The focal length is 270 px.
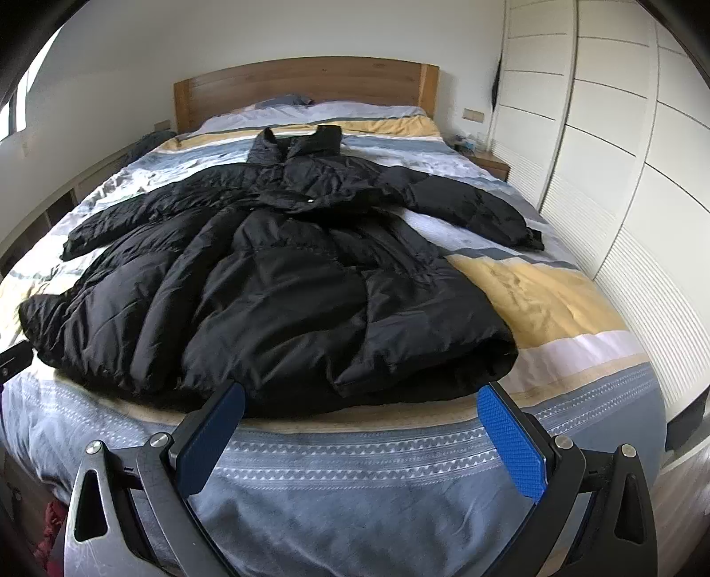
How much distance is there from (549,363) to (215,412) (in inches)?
13.28

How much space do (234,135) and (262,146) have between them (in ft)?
2.56

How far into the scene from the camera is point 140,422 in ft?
0.59

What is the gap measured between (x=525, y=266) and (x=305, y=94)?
68.24 inches

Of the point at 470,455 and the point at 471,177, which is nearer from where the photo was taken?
the point at 470,455

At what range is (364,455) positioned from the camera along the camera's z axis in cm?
19.3

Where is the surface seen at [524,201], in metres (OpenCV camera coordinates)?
(0.490, -0.299, 0.673)

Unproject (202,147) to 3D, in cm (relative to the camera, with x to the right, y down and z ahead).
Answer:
(-81.4, -79.7, 107.1)

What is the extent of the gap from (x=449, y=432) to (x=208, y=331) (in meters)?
0.22

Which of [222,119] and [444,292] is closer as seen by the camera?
[444,292]

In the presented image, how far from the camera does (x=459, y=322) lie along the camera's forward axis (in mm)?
201

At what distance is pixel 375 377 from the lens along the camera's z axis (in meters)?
0.19

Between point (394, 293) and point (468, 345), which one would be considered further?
point (394, 293)

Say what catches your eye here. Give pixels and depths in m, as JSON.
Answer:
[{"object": "nightstand", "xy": [493, 161], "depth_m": 1.439}, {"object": "wooden headboard", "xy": [306, 89], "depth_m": 1.355}, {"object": "long black puffer coat", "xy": [275, 289], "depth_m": 0.244}]

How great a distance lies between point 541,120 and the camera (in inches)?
41.40

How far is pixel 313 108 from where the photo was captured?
4.228 ft

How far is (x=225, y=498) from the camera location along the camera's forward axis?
147 mm

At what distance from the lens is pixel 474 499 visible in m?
0.16
